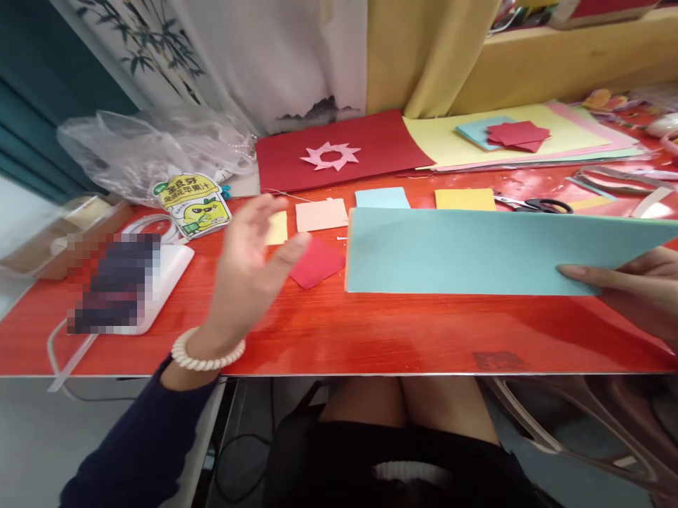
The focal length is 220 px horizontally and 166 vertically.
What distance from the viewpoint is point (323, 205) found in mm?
369

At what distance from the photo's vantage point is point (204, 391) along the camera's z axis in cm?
21.4

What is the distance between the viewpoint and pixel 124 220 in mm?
407

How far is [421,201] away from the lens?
0.35 meters

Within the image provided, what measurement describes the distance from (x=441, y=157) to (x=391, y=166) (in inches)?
3.47

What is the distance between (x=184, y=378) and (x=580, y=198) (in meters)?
0.54

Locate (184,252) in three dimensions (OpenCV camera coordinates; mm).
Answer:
(-220, -4, 310)

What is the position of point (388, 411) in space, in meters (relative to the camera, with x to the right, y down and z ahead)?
(0.075, 0.318, 0.332)

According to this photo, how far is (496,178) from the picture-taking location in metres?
0.37

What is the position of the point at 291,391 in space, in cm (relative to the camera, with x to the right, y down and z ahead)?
(-19.5, 73.0, 86.5)

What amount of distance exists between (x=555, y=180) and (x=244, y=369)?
0.53m

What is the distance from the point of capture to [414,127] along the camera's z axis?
0.47 m

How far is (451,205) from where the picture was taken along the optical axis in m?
0.34

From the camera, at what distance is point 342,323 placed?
24.1 centimetres

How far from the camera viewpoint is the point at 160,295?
0.896 feet

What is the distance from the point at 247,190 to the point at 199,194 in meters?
0.08

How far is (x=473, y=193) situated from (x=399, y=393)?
438mm
